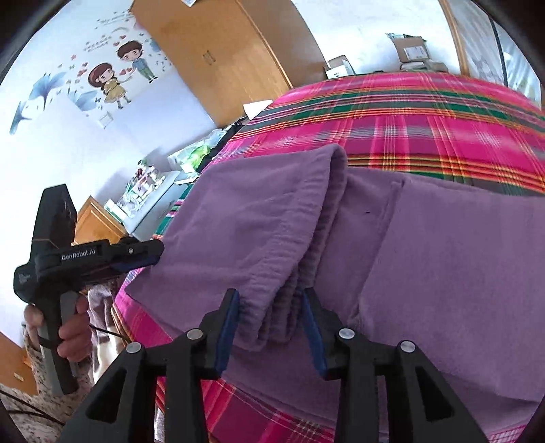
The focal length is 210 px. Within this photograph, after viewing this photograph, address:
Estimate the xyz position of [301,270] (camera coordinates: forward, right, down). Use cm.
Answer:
(12.6, 1.9, 1.9)

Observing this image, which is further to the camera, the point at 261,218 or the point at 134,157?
the point at 134,157

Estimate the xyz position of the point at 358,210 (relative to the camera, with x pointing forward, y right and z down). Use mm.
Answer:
(140, 63, -20)

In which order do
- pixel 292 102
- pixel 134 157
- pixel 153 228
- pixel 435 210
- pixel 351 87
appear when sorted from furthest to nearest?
pixel 134 157, pixel 153 228, pixel 292 102, pixel 351 87, pixel 435 210

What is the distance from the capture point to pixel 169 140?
128.3 cm

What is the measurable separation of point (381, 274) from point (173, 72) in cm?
180.6

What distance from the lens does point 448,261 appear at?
0.084 metres

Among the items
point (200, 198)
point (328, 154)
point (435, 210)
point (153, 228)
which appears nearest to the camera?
point (435, 210)

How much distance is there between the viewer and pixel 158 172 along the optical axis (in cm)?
107.4

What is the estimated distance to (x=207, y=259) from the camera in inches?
6.77

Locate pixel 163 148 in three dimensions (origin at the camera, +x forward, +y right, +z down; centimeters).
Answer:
(127.2, -77.4, -66.2)

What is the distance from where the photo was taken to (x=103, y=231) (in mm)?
955

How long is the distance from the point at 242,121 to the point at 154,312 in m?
1.105

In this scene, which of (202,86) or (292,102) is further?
(202,86)

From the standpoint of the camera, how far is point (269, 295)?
4.37 inches

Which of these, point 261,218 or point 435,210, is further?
point 261,218

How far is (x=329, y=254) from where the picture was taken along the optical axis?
0.430ft

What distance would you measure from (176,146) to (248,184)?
57.96 inches

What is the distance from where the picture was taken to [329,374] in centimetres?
6.2

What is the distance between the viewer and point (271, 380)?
10.0 centimetres

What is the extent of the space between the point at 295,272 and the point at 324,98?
1.324 feet

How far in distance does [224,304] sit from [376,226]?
0.106 m

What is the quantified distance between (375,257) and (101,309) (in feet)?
3.235
